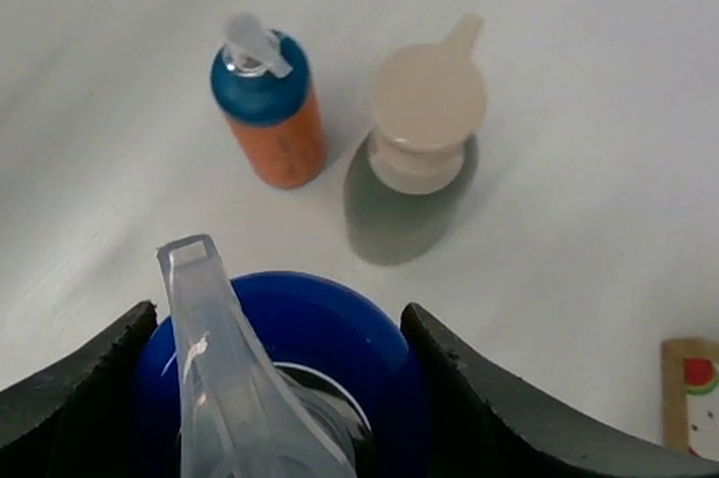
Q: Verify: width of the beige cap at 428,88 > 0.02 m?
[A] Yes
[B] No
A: A
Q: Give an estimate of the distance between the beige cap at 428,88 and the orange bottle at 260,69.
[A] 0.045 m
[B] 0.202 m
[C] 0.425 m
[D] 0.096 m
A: D
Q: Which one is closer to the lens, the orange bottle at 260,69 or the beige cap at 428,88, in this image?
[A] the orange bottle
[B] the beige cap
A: B
